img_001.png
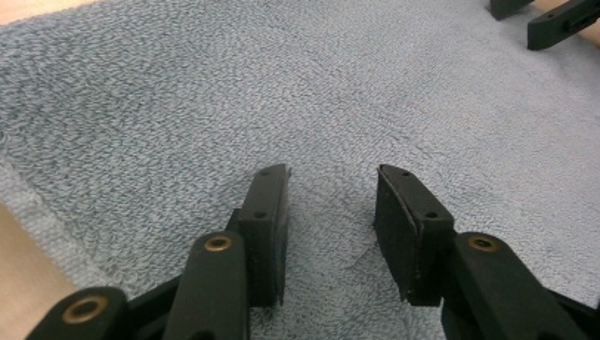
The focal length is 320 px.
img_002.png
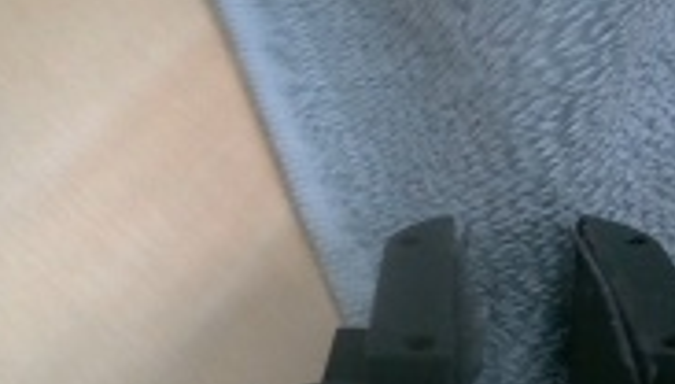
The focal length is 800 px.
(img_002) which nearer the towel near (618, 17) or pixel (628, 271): pixel (628, 271)
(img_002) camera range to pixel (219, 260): 11.9 cm
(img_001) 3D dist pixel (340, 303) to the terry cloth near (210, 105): 9.0 cm
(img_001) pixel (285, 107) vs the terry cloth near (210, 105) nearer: the terry cloth near (210, 105)
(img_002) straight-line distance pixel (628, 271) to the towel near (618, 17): 4.2 cm
